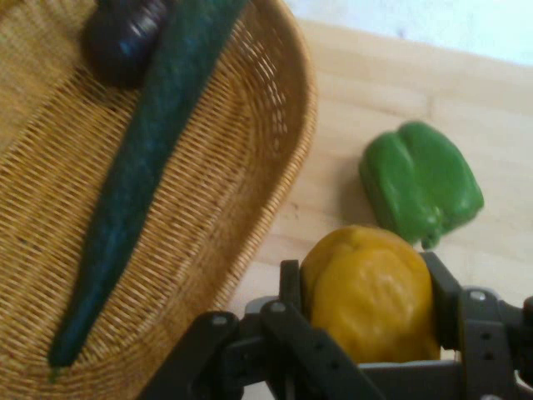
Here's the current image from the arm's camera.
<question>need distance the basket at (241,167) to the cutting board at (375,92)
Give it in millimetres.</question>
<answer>123mm</answer>
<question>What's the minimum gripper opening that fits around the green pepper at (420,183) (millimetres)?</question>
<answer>69mm</answer>
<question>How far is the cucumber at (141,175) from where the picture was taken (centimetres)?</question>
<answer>32.6cm</answer>
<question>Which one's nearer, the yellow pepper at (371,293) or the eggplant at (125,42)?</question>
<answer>the yellow pepper</answer>
